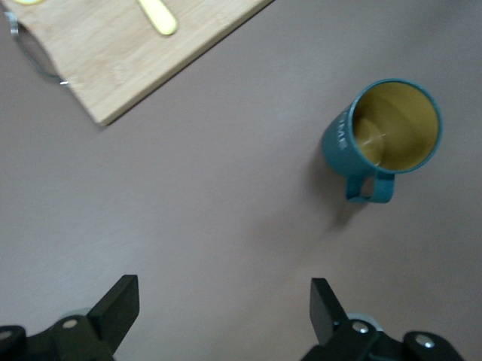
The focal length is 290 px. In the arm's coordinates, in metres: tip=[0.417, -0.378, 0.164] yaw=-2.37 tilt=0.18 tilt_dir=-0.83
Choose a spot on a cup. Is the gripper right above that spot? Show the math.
Cup: pixel (387, 133)
Where the gripper would land: (234, 252)
Offset right in the picture ≈ 0.177 m
Offset up in the picture ≈ 0.130 m
Picture right, in the arm's axes = (cos(yaw), sin(yaw)) = (cos(-2.37), sin(-2.37)) = (-0.717, -0.697)
Picture up, in the arm's axes = (-sin(yaw), cos(yaw)) = (0.697, -0.717)
Move = offset right * picture right + offset up * picture up = 0.177 * (-0.717, -0.697) + 0.130 * (0.697, -0.717) = (-0.036, -0.217) m
New position = tip + move = (0.417, -0.378) + (-0.036, -0.217) = (0.381, -0.595) m
Distance to move = sqrt((-0.036)^2 + (-0.217)^2) = 0.220 m
Lined up (within 0.02 m)? 0.220 >= 0.02, so no
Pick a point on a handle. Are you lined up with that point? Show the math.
Handle: pixel (382, 193)
Where the gripper would land: (234, 252)
Offset right in the picture ≈ 0.136 m
Offset up in the picture ≈ 0.059 m
Picture right, in the arm's axes = (cos(yaw), sin(yaw)) = (cos(-2.37), sin(-2.37)) = (-0.717, -0.697)
Picture up, in the arm's axes = (-sin(yaw), cos(yaw)) = (0.697, -0.717)
Move = offset right * picture right + offset up * picture up = 0.136 * (-0.717, -0.697) + 0.059 * (0.697, -0.717) = (-0.056, -0.137) m
New position = tip + move = (0.417, -0.378) + (-0.056, -0.137) = (0.361, -0.515) m
Distance to move = sqrt((-0.056)^2 + (-0.137)^2) = 0.148 m
Lined up (within 0.02 m)? 0.148 >= 0.02, so no
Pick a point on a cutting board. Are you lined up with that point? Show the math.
Cutting board: pixel (102, 44)
Where the gripper would land: (234, 252)
Offset right in the picture ≈ -0.146 m
Offset up in the picture ≈ 0.241 m
Picture right, in the arm's axes = (cos(yaw), sin(yaw)) = (cos(-2.37), sin(-2.37)) = (-0.717, -0.697)
Picture up, in the arm's axes = (-sin(yaw), cos(yaw)) = (0.697, -0.717)
Move = offset right * picture right + offset up * picture up = -0.146 * (-0.717, -0.697) + 0.241 * (0.697, -0.717) = (0.273, -0.071) m
New position = tip + move = (0.417, -0.378) + (0.273, -0.071) = (0.690, -0.449) m
Distance to move = sqrt(0.273^2 + (-0.071)^2) = 0.282 m
Lined up (within 0.02 m)? 0.282 >= 0.02, so no
